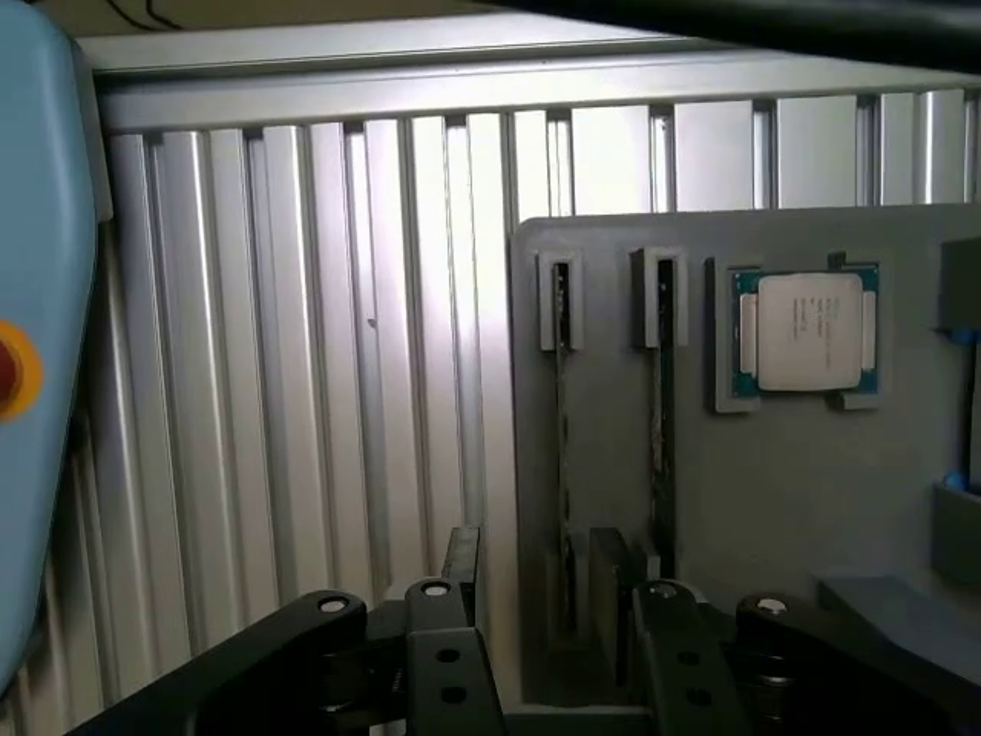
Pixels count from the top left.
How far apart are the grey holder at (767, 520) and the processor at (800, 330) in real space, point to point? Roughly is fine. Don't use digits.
eight centimetres

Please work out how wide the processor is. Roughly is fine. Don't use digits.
five centimetres

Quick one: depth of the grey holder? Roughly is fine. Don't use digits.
twenty-four centimetres

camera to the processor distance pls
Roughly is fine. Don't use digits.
twenty-two centimetres

